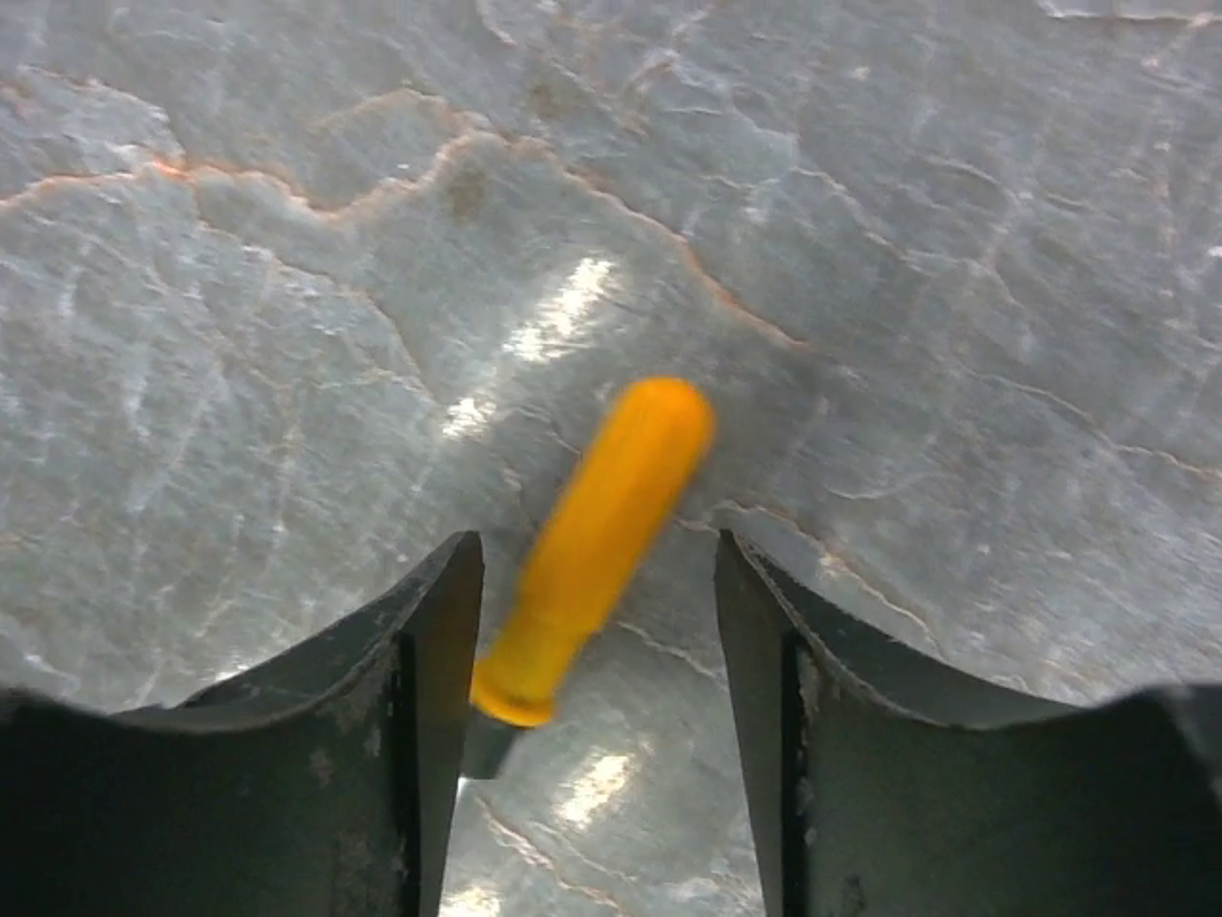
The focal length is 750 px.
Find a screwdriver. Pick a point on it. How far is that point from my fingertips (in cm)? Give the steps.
Where the fingertips would meet: pixel (596, 551), depth ≈ 14.9 cm
Screwdriver: pixel (646, 449), depth ≈ 14.3 cm
Ahead = object depth − fingertip depth = 14.3 − 14.9 = -0.6 cm
Right of the fingertips ≈ 1.0 cm
Down from the fingertips ≈ -2.0 cm
Straight-line distance = √(ahead² + right² + down²) = √((-0.6)² + 1.0² + (-2.0)²) = 2.3 cm
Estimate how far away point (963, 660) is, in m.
0.150
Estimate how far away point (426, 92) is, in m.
0.149
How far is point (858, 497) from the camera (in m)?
0.148
